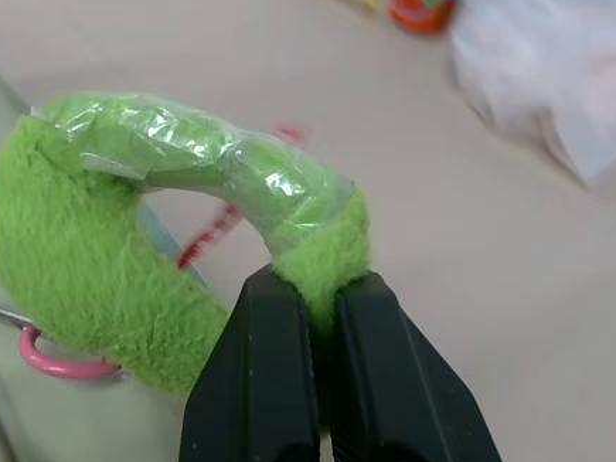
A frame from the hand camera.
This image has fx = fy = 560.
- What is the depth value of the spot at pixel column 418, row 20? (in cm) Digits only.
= 53
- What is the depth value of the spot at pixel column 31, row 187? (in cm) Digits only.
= 9
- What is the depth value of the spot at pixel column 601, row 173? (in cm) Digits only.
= 43
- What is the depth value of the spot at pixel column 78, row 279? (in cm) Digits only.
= 9
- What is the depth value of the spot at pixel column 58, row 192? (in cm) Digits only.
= 9
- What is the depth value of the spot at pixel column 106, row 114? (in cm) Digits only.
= 9
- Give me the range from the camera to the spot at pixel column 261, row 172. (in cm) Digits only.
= 9
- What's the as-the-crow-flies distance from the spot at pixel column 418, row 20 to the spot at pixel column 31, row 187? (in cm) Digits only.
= 50
